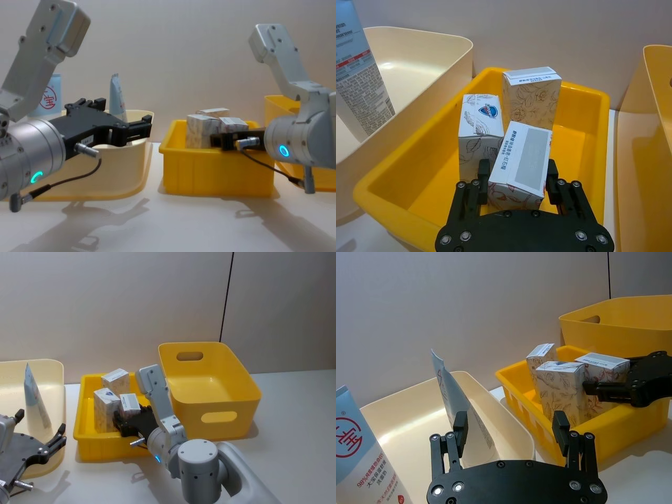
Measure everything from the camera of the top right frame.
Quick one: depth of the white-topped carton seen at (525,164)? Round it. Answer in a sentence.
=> I'd estimate 15 cm.
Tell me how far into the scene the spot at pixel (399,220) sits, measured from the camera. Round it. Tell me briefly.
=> About 14 cm.
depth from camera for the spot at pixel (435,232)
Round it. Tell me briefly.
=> Depth: 13 cm.
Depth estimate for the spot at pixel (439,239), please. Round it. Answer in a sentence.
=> That's 10 cm.
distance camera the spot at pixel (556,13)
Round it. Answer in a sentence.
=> It's about 31 cm away.
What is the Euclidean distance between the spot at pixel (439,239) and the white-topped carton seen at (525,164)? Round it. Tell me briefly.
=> Close to 7 cm.
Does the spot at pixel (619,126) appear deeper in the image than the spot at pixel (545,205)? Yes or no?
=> Yes
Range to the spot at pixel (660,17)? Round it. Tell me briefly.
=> Roughly 27 cm.
